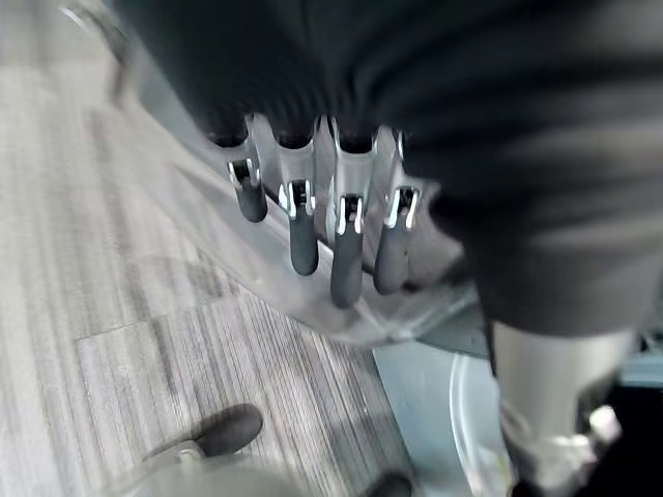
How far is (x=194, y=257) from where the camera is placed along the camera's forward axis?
586mm

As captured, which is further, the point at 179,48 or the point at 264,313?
the point at 264,313

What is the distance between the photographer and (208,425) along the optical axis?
0.530m

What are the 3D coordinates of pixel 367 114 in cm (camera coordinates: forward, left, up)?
(6.8, -0.6, 3.2)

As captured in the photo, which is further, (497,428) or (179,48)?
(497,428)

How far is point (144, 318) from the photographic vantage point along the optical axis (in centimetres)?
53.6

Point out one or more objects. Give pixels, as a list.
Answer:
- open door (310, 299)

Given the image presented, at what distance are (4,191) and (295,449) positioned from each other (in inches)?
25.22

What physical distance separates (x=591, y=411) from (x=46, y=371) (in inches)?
25.46

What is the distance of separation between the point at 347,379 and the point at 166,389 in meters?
0.313

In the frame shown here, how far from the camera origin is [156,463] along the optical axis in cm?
48.7

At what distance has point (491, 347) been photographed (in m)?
0.072

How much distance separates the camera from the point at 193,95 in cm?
8.0

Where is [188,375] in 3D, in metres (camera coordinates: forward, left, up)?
(0.538, 0.250, -0.179)

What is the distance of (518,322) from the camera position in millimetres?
62

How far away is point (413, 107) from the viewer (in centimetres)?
5.7

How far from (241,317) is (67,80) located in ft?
1.774

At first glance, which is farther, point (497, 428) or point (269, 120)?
point (497, 428)
